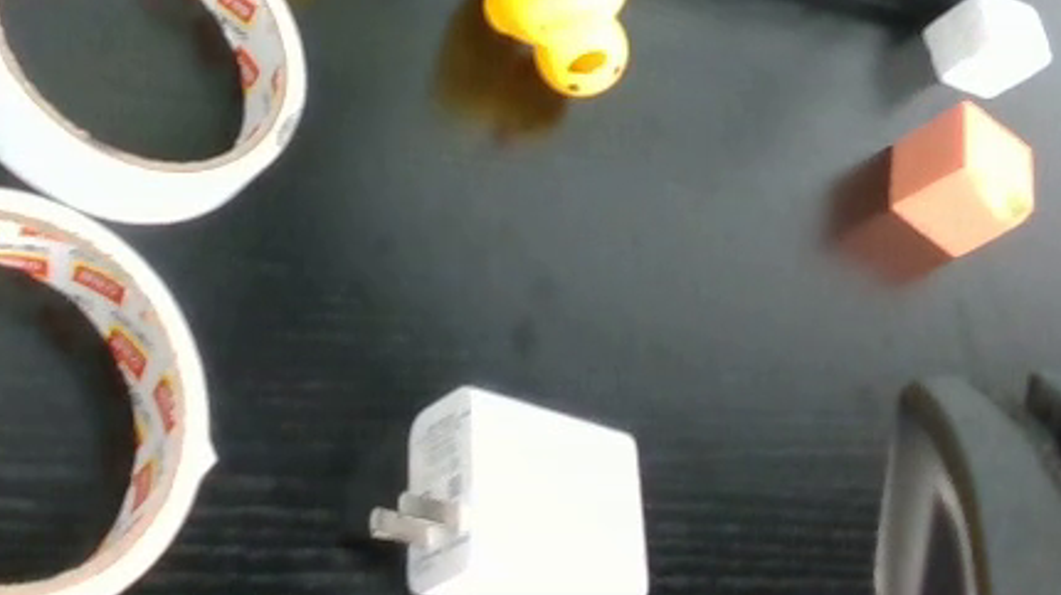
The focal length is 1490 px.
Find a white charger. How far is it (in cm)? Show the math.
Location: (526, 509)
Endpoints: (407, 482), (645, 547)
Apparent span = √((645 − 407)² + (547 − 482)²) = 247 px
True span ≈ 6.2 cm
Distance from the camera = focal length × true span ÷ apparent span = 1490 × 6.2 ÷ 247 = 37.4 cm
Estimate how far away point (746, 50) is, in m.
0.582
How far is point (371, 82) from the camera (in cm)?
45.3
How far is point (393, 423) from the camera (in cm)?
39.2
